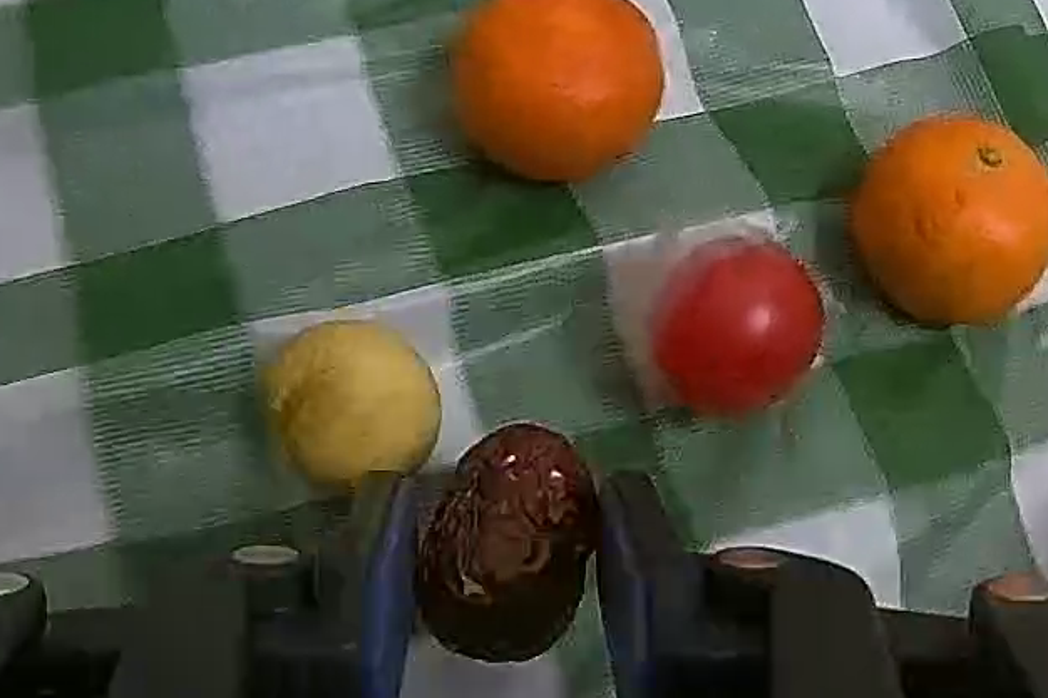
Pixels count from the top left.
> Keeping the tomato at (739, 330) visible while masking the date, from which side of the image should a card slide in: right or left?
left
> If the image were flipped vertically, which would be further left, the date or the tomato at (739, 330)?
the date
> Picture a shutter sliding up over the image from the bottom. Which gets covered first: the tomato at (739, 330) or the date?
the date
